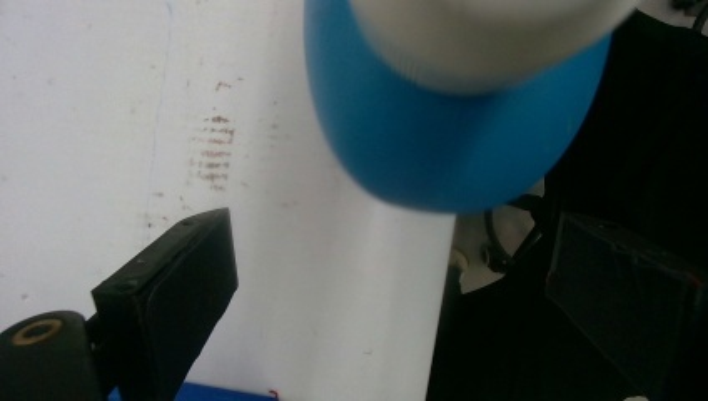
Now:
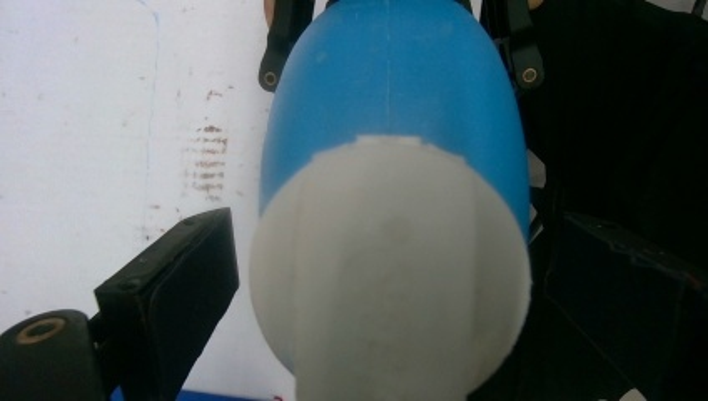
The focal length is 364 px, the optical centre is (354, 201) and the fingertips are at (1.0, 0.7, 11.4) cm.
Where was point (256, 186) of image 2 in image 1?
[261, 177]
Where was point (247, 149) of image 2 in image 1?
[254, 141]
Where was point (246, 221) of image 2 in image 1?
[250, 211]
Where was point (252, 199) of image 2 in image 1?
[257, 190]
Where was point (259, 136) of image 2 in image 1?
[267, 126]
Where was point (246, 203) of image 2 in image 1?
[250, 193]
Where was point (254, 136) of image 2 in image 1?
[261, 128]
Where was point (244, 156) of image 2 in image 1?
[250, 147]
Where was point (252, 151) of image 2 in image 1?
[258, 143]
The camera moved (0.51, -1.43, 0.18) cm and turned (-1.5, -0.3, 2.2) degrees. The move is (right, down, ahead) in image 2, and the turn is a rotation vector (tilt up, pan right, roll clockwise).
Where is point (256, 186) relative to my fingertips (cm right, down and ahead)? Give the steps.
Same point in image 1: (261, 177)
Lens distortion: small
With the camera's turn undone = (261, 177) rotated by (1.5, 0.3, -2.2) degrees = (262, 171)
Shift in y = 171 - 186 = -15 px
Pixels from centre = 171 - 201 = -30 px
Depth = (focal length * move down - pixels from centre * move ahead) / shift = (364 * (-1.43) - (-30) * 0.18) / (-15) = (-520.52 - (-5.4)) / (-15) = -515.12 / (-15) = 34.3 cm
Right of the camera = (x - centre x) * depth / focal length = (256 - 354) * 34.3 / 364 = -9.2 cm
Down from the camera = (y - centre y) * depth / focal length = (186 - 201) * 34.3 / 364 = -1.4 cm
Offset = (right, down, depth) - fingertips = (-9.2, -1.4, 34.3) - (1.0, 0.7, 11.4) = (-10.2, -2.1, 22.9) cm
Would closing now pinch that exact spot? no
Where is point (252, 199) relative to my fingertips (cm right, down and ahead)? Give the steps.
Same point in image 1: (257, 190)
Lens distortion: small
With the camera's turn undone = (257, 190) rotated by (1.5, 0.3, -2.2) degrees = (258, 184)
Shift in y = 184 - 199 = -15 px
Pixels from centre = 184 - 201 = -17 px
Depth = (focal length * move down - pixels from centre * move ahead) / shift = (364 * (-1.43) - (-17) * 0.18) / (-15) = (-520.52 - (-3.06)) / (-15) = -517.46 / (-15) = 34.5 cm
Right of the camera = (x - centre x) * depth / focal length = (252 - 354) * 34.5 / 364 = -9.7 cm
Down from the camera = (y - centre y) * depth / focal length = (199 - 201) * 34.5 / 364 = -0.2 cm
Offset = (right, down, depth) - fingertips = (-9.7, -0.2, 34.5) - (1.0, 0.7, 11.4) = (-10.7, -0.9, 23.1) cm
Would closing now pinch that exact spot? no
